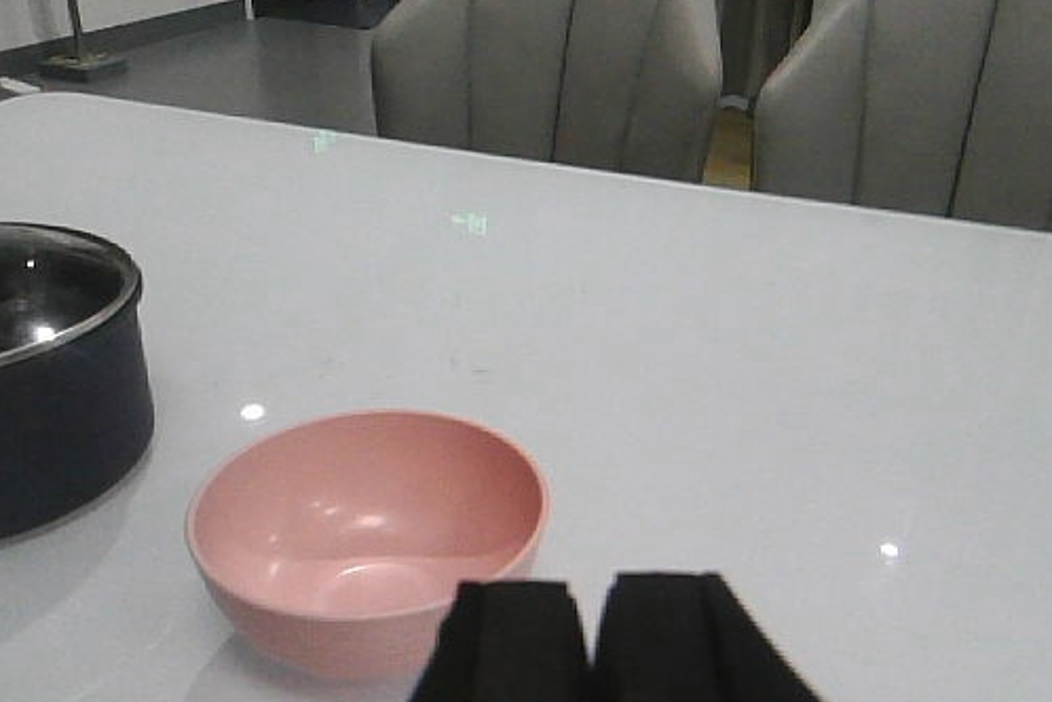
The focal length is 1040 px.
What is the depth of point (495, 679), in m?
0.09
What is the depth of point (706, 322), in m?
0.68
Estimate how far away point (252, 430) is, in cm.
54.6
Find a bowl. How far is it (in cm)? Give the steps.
Position in the image: (366, 536)
Edge pixels: (241, 636), (482, 426)
Apparent size = √((482 − 241)² + (636 − 426)²) = 320 px
True size ≈ 13.1 cm
Depth = focal length × true size ÷ apparent size = 1040 × 13.1 ÷ 320 = 42.6 cm
